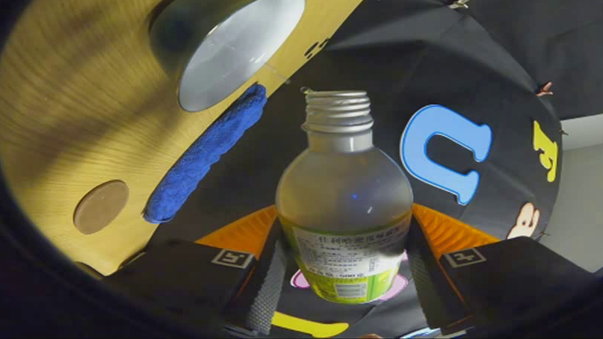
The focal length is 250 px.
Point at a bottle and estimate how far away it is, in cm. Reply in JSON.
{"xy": [342, 197], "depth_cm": 9.4}
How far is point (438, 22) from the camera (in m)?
0.565
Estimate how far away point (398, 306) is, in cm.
40.1
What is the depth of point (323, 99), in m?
0.100
